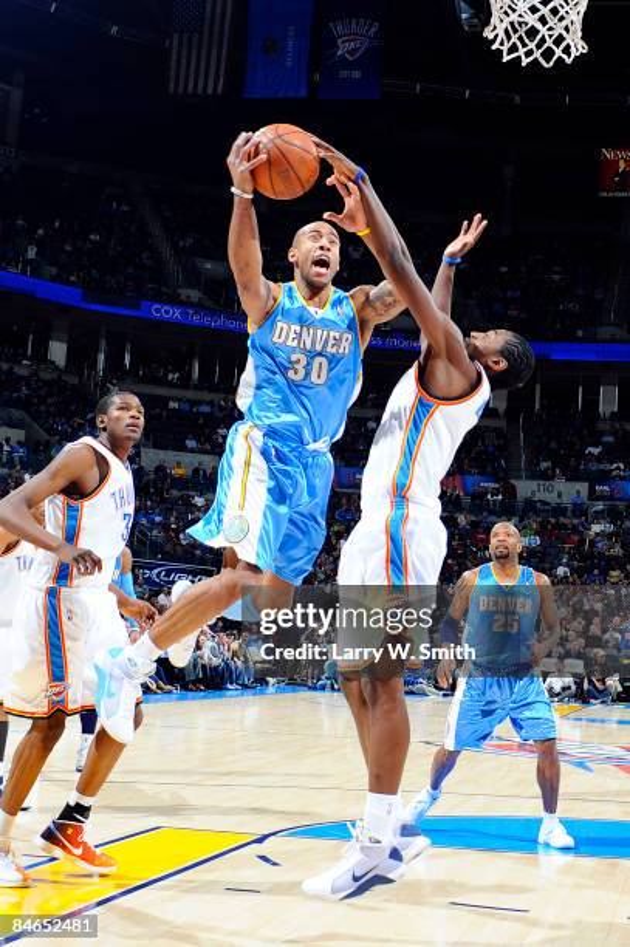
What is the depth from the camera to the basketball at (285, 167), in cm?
419.9
